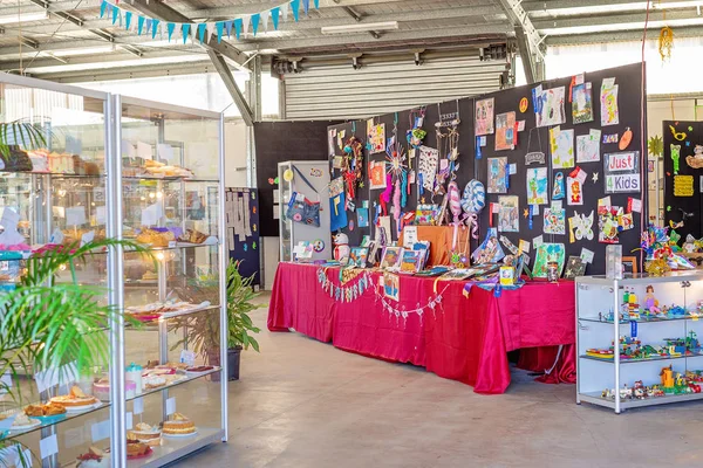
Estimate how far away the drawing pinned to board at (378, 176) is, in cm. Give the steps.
Edge pixels: (377, 161), (377, 189)
Physical size ≈ 31.4 cm
Apparent size = 189 - 161 = 28 px
Focal length ≈ 830 px
Distance from the camera = focal length · physical size / apparent size = 830 · 31.4 / 28 = 930.8 cm
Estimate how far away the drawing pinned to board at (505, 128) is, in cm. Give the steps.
Edge pixels: (505, 112), (505, 150)
Physical size ≈ 34.4 cm
Apparent size = 150 - 112 = 38 px
Distance from the camera = focal length · physical size / apparent size = 830 · 34.4 / 38 = 751.4 cm
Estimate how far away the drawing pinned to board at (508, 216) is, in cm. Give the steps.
Edge pixels: (508, 195), (508, 232)
Physical size ≈ 33.5 cm
Apparent size = 232 - 195 = 37 px
Distance from the camera = focal length · physical size / apparent size = 830 · 33.5 / 37 = 751.5 cm
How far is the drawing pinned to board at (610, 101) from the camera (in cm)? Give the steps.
Edge pixels: (609, 78), (609, 125)
Physical size ≈ 37.6 cm
Apparent size = 125 - 78 = 47 px
Distance from the camera = focal length · physical size / apparent size = 830 · 37.6 / 47 = 664.0 cm
